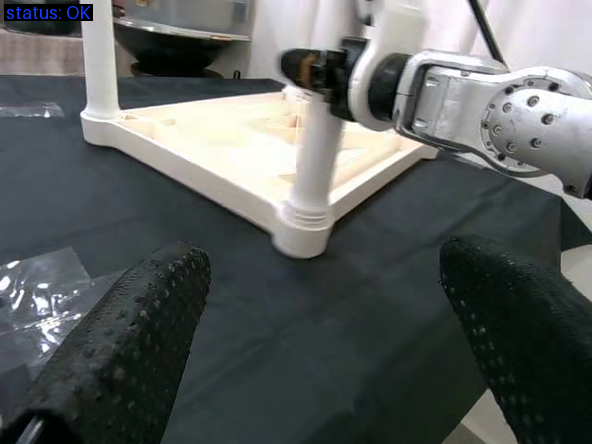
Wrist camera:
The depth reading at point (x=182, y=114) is 0.535 metres.
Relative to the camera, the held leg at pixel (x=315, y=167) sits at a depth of 0.315 metres.
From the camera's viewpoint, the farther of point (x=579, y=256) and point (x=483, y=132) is point (x=579, y=256).
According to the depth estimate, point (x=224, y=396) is 0.206 metres from the camera.
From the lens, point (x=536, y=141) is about 0.195 metres away.
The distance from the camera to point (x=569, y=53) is 0.611 metres.
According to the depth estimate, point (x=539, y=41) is 0.632 metres from the camera.
